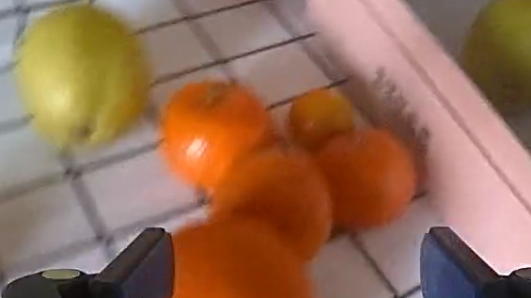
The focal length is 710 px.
Q: Does the yellow-green fruit seen at x=82, y=72 sit sideways between the green fruit seen at x=519, y=49 and the image's left edge?
A: yes
Q: To look directly at the green fruit seen at x=519, y=49, should a person sharing the camera's viewpoint turn right or left?
A: right
